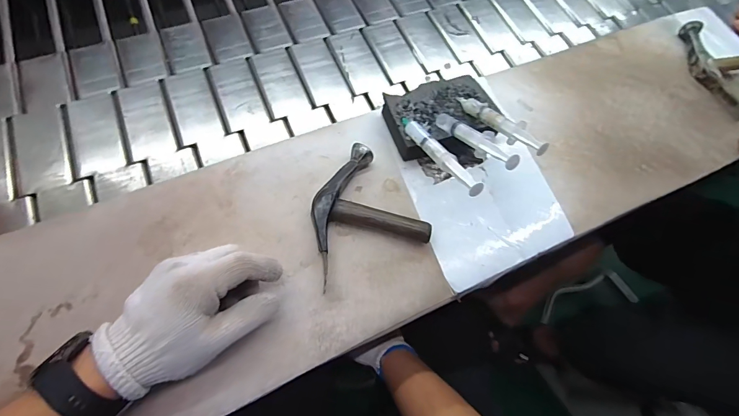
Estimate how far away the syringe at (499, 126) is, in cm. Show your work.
Edges: (456, 99), (548, 146)
True span ~ 11.7 cm
Span in the image = sqrt((548 - 456)**2 + (146 - 99)**2) = 103 px
Focal length ~ 360 px
Depth = focal length * true span / span in the image = 360 * 11.7 / 103 = 40.9 cm
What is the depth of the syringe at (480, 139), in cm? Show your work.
Edges: (437, 116), (517, 165)
True span ~ 10.0 cm
Span in the image = sqrt((517 - 437)**2 + (165 - 116)**2) = 94 px
Depth = focal length * true span / span in the image = 360 * 10.0 / 94 = 38.3 cm
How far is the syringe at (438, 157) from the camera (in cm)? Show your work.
Edges: (403, 118), (479, 193)
True span ~ 11.3 cm
Span in the image = sqrt((479 - 403)**2 + (193 - 118)**2) = 107 px
Depth = focal length * true span / span in the image = 360 * 11.3 / 107 = 38.0 cm
